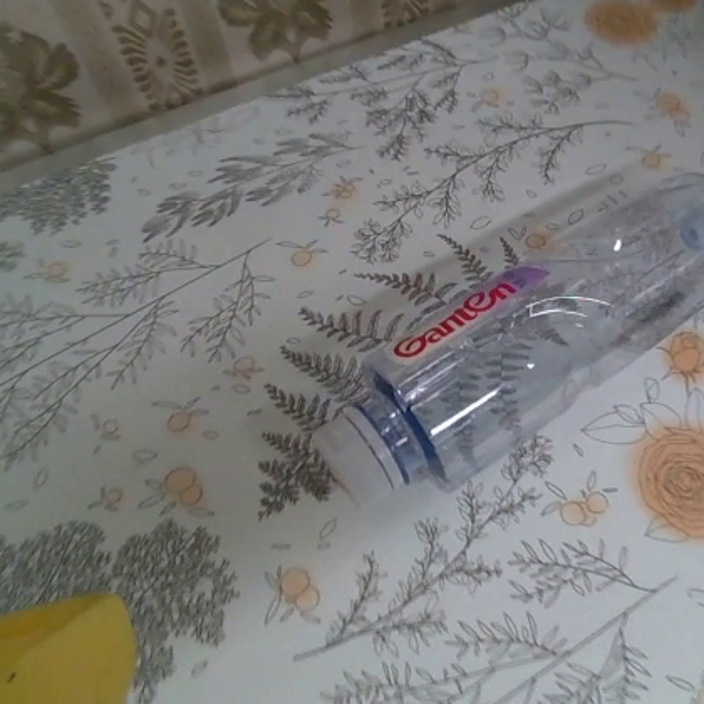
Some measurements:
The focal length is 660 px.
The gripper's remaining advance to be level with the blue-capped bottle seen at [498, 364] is 0.133 meters.
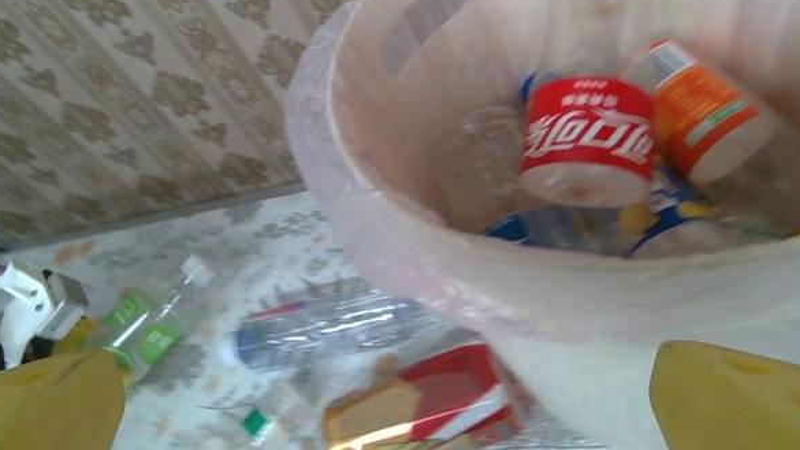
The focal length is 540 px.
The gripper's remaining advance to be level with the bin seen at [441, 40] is 0.277 meters.
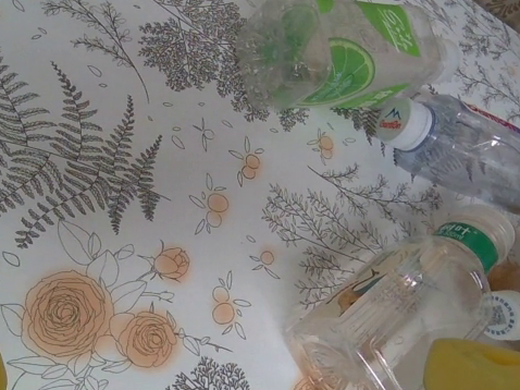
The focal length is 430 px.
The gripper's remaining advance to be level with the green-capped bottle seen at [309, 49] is 0.167 meters.
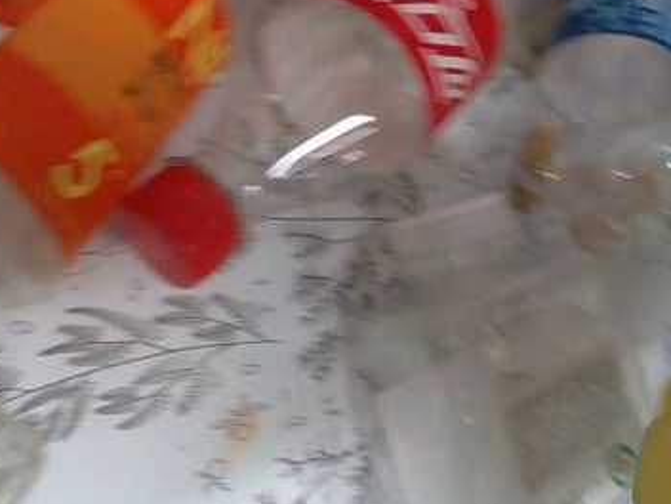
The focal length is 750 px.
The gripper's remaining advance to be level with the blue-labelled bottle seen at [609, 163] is 0.189 meters.
